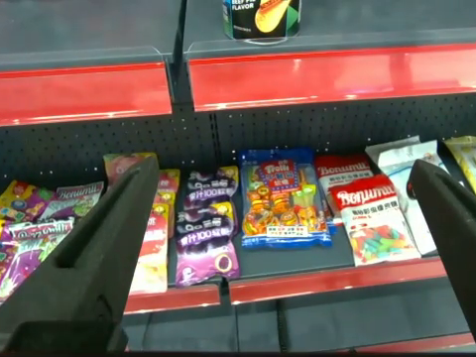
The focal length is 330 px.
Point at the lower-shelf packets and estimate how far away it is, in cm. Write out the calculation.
Position in the image: (283, 198)
Opposite edges: (243, 199), (321, 197)
Size in the image = √((321 − 243)² + (199 − 197)²) = 78 px
Actual size ≈ 15.7 cm
Distance from the camera = focal length × actual size / size in the image = 330 × 15.7 / 78 = 66.4 cm
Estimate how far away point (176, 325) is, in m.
0.752
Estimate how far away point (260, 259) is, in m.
0.591
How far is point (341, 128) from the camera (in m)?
0.738
